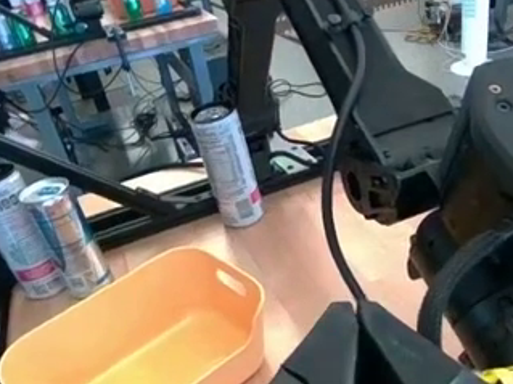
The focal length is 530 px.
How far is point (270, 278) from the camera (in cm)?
59.8
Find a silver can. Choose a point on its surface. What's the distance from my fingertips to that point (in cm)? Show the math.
Where the fingertips would meet: at (362, 328), depth: about 10.9 cm
Silver can: at (47, 198), depth: about 55.6 cm
Forward = object depth - fingertip depth = 55.6 - 10.9 = 44.7 cm
Right of the fingertips: about -29.1 cm
Down from the fingertips: about -6.1 cm
Distance = sqrt(forward^2 + right^2 + down^2) = sqrt(44.7^2 + (-29.1)^2 + (-6.1)^2) = 53.7 cm
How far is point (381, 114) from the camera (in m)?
0.303
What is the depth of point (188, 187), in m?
0.772
